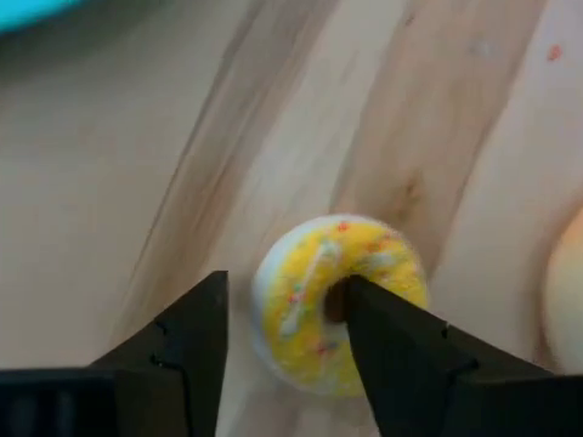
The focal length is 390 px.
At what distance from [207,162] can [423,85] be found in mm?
73

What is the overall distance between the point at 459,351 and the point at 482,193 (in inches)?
3.33

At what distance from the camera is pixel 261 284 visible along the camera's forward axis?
10.9 cm

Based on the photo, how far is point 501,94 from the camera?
138mm

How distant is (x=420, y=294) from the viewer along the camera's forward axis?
0.380 feet

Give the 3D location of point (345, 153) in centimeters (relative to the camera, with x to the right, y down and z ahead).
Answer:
(1.6, -2.0, 12.4)

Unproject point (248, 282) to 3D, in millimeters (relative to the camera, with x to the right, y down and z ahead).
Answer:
(-13, 19, 118)

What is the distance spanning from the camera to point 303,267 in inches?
4.09

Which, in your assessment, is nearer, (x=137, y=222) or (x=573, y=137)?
(x=137, y=222)

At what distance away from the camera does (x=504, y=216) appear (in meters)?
0.141

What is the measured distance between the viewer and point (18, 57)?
0.096 meters

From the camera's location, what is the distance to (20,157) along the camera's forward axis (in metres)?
0.098

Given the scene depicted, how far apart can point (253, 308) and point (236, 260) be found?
0.015 m

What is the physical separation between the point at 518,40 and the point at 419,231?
7.2 centimetres

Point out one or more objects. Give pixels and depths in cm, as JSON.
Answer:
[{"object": "yellow donut", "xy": [341, 302], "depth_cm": 10.8}]

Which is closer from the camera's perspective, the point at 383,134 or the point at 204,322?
the point at 204,322

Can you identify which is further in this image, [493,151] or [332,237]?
[493,151]

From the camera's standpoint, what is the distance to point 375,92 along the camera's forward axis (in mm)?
125
